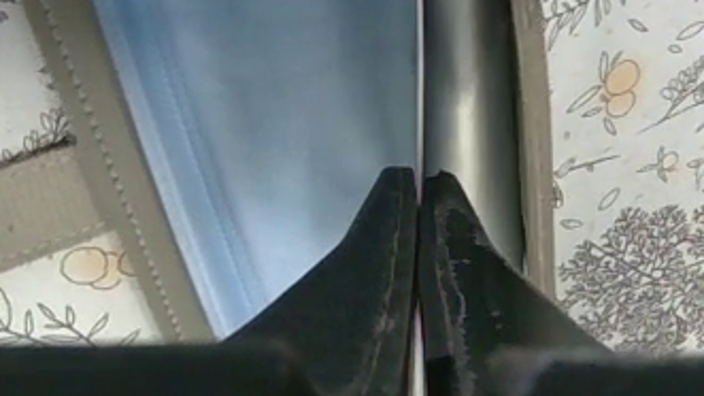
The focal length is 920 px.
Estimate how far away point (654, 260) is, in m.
0.267
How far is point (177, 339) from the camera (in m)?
0.192
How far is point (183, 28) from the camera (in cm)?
16.0
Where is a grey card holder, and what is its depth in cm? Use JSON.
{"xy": [288, 18], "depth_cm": 16.8}
